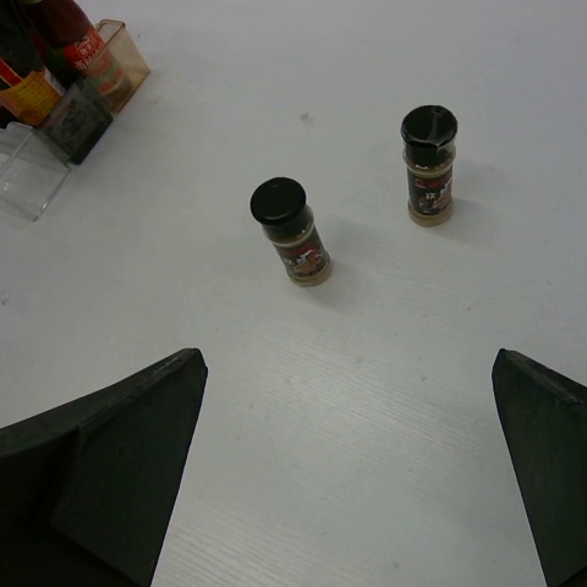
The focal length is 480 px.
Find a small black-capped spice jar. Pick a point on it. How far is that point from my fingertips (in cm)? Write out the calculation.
Where the fingertips would meet: at (345, 359), depth ≈ 14.9 cm
Small black-capped spice jar: at (280, 208), depth ≈ 33.4 cm
Forward = object depth - fingertip depth = 33.4 - 14.9 = 18.5 cm
Right of the fingertips ≈ -4.5 cm
Down from the fingertips ≈ -7.8 cm
Straight-line distance = sqrt(forward^2 + right^2 + down^2) = sqrt(18.5^2 + (-4.5)^2 + (-7.8)^2) = 20.6 cm
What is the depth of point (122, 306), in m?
0.44
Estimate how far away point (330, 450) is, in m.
0.36
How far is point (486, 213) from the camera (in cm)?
42.3
